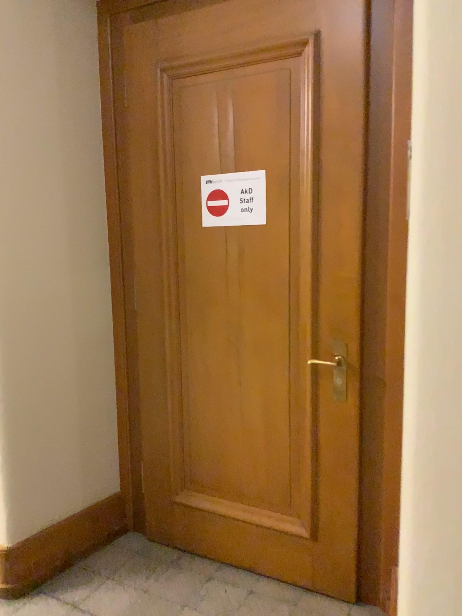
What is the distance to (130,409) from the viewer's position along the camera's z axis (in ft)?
8.34

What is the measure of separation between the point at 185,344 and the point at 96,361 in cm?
47

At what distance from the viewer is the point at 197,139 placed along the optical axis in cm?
213

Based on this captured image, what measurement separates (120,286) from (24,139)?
2.50 ft

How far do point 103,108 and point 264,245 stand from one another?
3.34ft

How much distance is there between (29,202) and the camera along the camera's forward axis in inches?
82.4

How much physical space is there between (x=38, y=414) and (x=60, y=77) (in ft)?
4.76

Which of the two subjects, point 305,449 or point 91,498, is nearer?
point 305,449

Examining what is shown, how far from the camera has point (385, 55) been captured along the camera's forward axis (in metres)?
1.76

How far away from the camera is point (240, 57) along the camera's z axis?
6.54 ft

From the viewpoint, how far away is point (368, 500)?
201cm

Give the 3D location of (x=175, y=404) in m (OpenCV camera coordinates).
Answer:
(-0.25, 0.47, 2.34)

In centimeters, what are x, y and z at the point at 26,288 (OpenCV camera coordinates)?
(-84, -5, 211)

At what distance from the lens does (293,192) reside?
196cm

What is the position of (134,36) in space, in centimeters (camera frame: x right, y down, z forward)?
(-42, -117, 225)

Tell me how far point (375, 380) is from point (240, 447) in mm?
673

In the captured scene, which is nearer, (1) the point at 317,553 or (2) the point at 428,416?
(2) the point at 428,416

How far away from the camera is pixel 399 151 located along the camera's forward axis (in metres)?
1.80

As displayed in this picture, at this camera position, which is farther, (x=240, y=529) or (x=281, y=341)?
(x=240, y=529)

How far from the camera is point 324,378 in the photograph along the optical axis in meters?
2.00

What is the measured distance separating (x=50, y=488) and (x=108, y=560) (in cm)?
44

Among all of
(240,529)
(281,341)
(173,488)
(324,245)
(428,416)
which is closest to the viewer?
(428,416)

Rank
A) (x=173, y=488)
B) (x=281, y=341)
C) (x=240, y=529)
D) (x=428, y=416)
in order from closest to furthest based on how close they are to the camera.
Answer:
(x=428, y=416), (x=281, y=341), (x=240, y=529), (x=173, y=488)
